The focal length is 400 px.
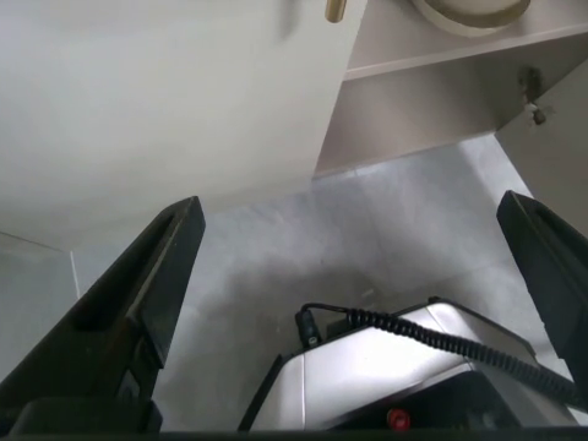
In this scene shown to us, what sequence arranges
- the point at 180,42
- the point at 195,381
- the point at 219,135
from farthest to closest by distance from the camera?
the point at 195,381, the point at 219,135, the point at 180,42

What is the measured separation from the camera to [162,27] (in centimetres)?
24.6

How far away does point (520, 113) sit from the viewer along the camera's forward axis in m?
0.684

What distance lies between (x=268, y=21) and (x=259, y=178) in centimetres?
32.4

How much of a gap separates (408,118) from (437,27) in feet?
1.036

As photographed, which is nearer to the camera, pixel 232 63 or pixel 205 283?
pixel 232 63

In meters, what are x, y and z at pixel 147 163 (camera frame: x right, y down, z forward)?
(-0.150, -0.059, 0.427)

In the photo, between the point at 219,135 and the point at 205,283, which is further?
the point at 205,283

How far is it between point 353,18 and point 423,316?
385mm

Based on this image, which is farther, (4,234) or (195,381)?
(195,381)

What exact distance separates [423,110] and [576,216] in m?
0.331

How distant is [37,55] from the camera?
0.241 metres

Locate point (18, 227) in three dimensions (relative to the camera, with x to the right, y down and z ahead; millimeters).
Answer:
(-323, 8, 493)

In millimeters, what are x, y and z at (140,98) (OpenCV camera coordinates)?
(-115, -92, 311)

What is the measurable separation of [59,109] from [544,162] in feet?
2.341

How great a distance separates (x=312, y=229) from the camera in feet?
2.581

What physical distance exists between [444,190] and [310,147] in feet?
1.432

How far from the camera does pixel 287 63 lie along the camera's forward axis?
12.53 inches

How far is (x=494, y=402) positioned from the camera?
509 millimetres

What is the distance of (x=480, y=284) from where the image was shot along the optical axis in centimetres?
78.4

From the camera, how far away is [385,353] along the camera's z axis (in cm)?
50.1

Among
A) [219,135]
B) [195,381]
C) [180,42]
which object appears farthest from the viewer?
[195,381]

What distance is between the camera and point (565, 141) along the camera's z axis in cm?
61.6
